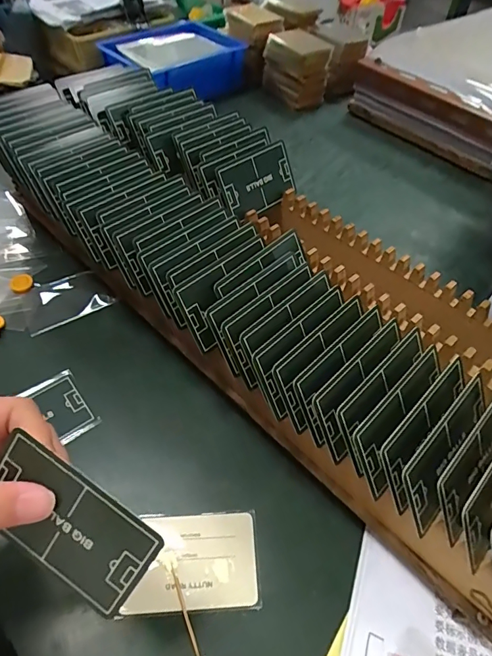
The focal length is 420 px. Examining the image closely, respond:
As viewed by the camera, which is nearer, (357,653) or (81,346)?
(357,653)

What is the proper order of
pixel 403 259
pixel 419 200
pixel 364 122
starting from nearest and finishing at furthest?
pixel 403 259
pixel 419 200
pixel 364 122

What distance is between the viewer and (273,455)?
320 mm

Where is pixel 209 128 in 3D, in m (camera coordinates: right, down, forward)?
(-0.034, -0.188, 0.397)

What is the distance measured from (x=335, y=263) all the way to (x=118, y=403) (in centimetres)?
20.7

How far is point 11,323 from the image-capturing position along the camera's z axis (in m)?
0.386

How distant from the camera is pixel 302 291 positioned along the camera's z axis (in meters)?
0.276

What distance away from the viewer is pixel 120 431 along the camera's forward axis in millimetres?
329

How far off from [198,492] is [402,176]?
0.484m

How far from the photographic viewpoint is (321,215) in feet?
1.246

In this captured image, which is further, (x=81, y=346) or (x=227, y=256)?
(x=81, y=346)

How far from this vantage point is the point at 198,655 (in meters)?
0.242

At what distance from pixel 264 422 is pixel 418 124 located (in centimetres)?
52.3

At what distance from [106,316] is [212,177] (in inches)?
6.23

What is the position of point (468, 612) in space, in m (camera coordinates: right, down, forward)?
(0.129, 0.165, 0.244)

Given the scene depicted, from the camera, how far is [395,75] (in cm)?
58.7

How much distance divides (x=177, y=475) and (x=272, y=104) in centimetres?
63.9

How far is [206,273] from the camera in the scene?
0.284 metres

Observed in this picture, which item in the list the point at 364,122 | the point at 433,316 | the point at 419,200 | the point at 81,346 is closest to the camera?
the point at 433,316

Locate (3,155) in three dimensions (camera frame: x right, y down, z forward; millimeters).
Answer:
(-238, -170, 414)

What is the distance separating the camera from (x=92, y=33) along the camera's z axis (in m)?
0.635

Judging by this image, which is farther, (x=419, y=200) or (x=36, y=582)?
(x=419, y=200)

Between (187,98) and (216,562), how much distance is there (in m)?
0.425
